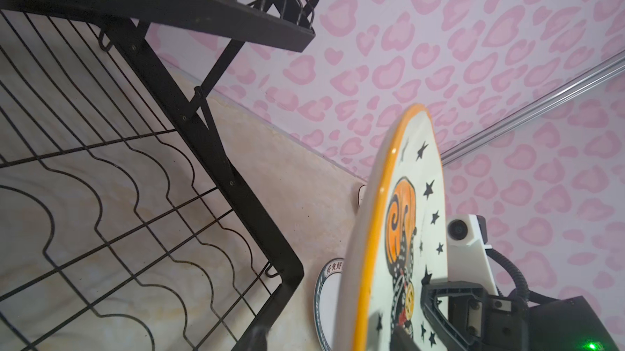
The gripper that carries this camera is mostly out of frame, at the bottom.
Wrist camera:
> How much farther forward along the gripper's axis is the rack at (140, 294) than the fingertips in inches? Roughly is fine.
4
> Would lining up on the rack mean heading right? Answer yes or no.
no
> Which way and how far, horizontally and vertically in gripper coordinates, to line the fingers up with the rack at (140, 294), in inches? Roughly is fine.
left by 7, down by 3
